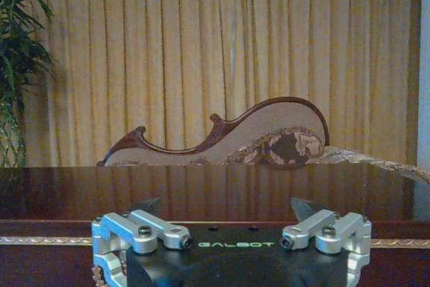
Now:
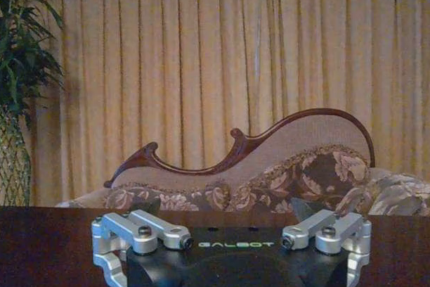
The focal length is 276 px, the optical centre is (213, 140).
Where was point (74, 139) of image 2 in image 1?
[63, 125]
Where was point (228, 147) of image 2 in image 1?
[207, 130]
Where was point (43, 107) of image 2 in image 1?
[34, 94]
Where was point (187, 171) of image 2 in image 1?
[172, 151]
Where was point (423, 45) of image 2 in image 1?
[371, 44]
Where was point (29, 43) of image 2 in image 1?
[21, 33]
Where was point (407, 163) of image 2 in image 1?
[356, 143]
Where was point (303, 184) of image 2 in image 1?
[271, 159]
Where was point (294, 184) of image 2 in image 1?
[263, 159]
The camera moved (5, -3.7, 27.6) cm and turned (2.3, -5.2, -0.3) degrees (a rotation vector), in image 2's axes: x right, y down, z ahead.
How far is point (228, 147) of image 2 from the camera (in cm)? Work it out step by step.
Same point in image 1: (207, 130)
Lens distortion: small
Corrected for the turn = (207, 130) rotated by (-2.3, 5.2, 0.3) degrees = (232, 141)
Parallax in y = 141 - 147 = -6 px, too small to triangulate
Depth ~ 226.2 cm
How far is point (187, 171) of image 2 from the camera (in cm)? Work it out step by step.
Same point in image 1: (172, 151)
Lens distortion: small
Corrected for the turn = (172, 151) rotated by (-2.3, 5.2, 0.3) degrees = (197, 162)
Parallax in x = 197 - 187 = 10 px
Pixels from centre = 197 - 213 = -16 px
Depth = (focal length * move right - pixels from centre * move ahead) / parallax = (276 * 5 - (-16) * 27.6) / 10 = (1380 - (-441.6)) / 10 = 1821.6 / 10 = 182.2 cm
